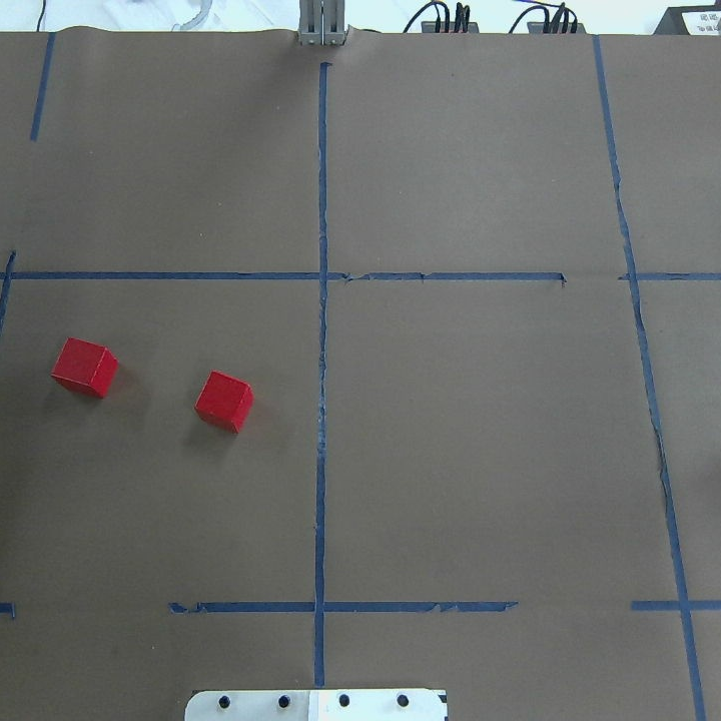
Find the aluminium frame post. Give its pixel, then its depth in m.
(321, 22), 0.993 m
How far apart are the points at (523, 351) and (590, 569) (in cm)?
26.2
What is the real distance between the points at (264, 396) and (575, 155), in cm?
54.5
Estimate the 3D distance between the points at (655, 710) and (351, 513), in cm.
37.1
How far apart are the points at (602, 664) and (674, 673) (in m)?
0.075
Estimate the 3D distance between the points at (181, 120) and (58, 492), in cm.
52.8
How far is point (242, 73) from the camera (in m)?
1.021
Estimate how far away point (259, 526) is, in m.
0.785
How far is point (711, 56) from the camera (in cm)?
103.0
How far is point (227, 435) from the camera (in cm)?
82.3
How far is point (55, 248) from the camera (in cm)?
90.3
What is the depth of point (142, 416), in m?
0.830
